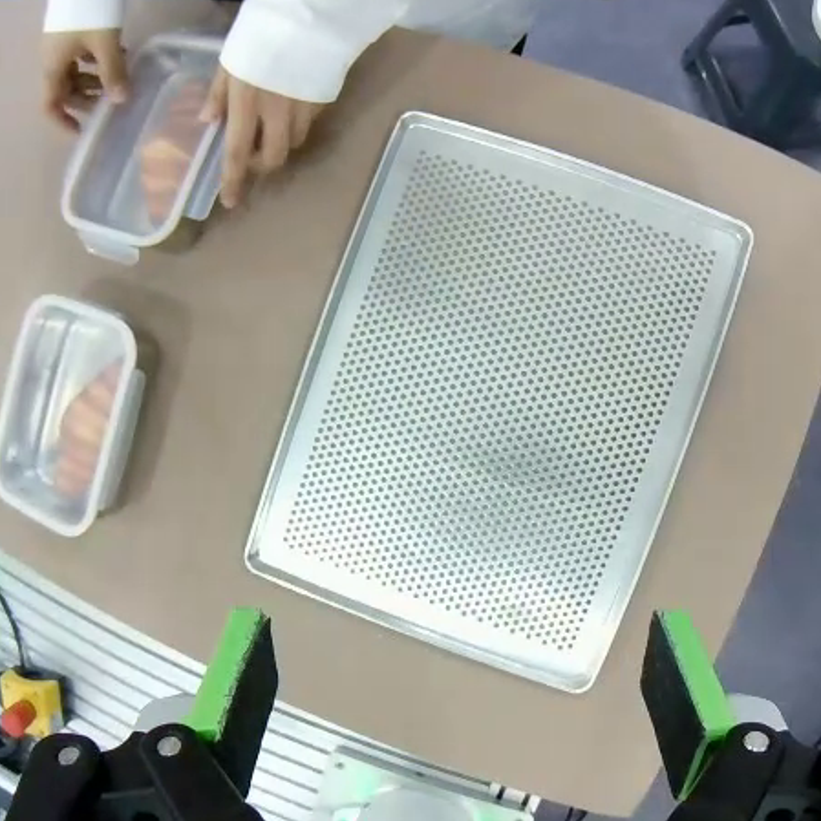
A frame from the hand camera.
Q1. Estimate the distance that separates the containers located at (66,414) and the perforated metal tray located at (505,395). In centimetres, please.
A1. 38.1 cm

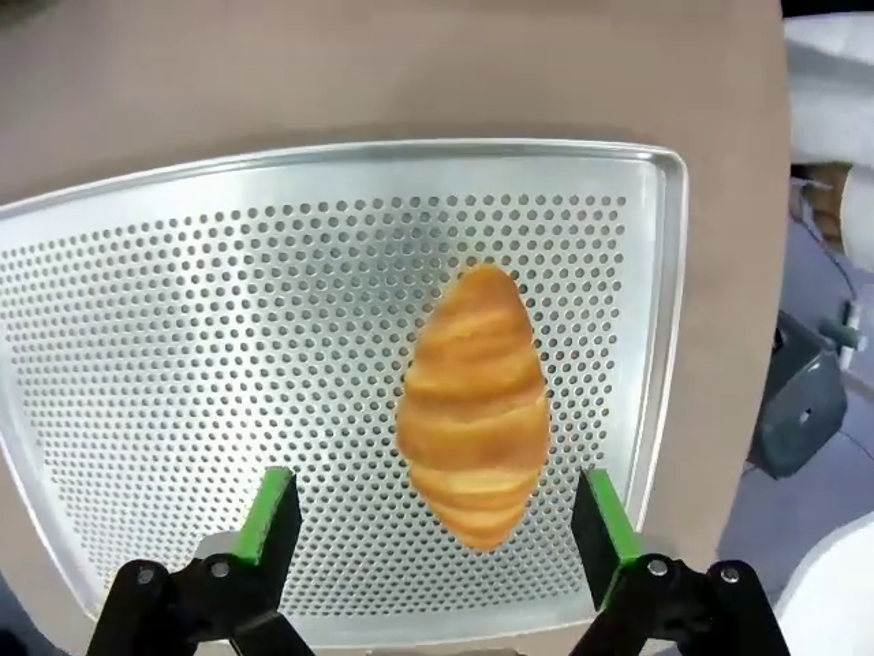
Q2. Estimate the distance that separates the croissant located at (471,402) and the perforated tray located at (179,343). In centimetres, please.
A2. 14.8 cm

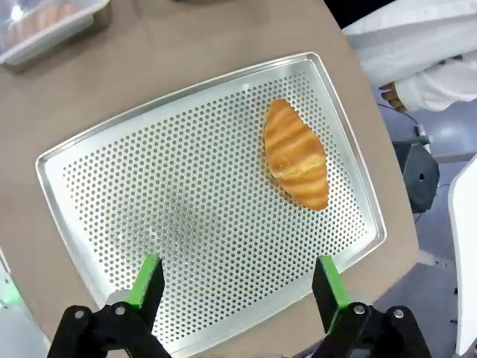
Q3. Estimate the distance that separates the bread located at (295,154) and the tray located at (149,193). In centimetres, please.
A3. 17.5 cm

